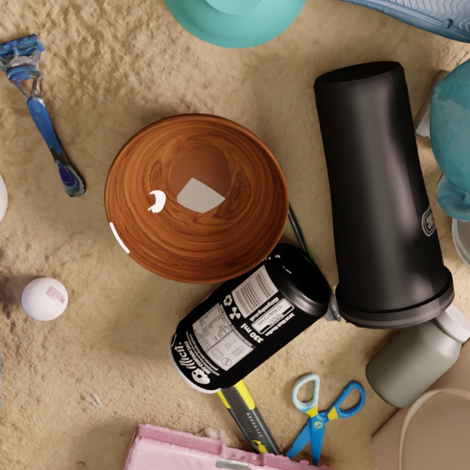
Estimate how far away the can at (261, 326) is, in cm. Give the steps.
Edges: (179, 374), (318, 267)
True size across the view ~ 16.1 cm
Apparent size = sqrt((318 - 179)**2 + (374 - 267)**2) = 175 px
Focal length ~ 710 px
Distance = focal length * true size / apparent size = 710 * 16.1 / 175 = 65.3 cm
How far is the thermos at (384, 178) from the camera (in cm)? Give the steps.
Edges: (350, 65), (402, 327)
True size across the view ~ 22.7 cm
Apparent size = sqrt((402 - 350)**2 + (327 - 65)**2) = 267 px
Distance = focal length * true size / apparent size = 710 * 22.7 / 267 = 60.4 cm
